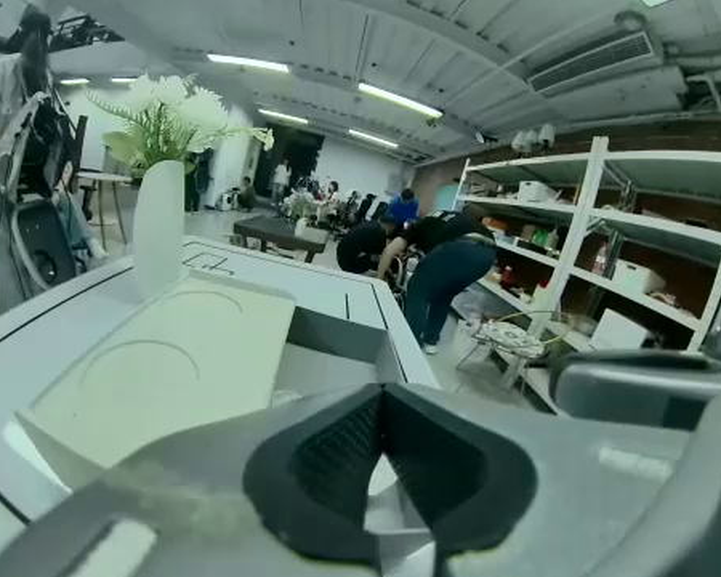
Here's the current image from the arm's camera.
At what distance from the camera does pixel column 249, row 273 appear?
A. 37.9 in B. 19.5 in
B
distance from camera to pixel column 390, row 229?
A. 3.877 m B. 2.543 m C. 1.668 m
B
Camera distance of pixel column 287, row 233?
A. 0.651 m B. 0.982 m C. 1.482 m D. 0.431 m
C
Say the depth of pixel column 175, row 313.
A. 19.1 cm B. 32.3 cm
A
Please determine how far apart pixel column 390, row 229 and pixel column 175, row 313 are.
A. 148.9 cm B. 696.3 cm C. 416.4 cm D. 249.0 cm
D
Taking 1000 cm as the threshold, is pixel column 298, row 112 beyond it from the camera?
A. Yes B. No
B
